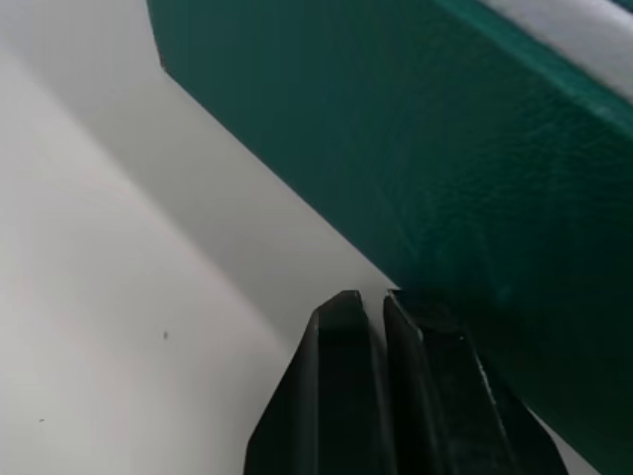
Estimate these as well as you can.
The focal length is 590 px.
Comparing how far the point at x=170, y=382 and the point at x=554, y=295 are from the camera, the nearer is the point at x=554, y=295.
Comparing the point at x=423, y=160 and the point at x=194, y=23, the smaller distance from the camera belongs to the point at x=423, y=160.
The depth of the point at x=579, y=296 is 6.8 centimetres.
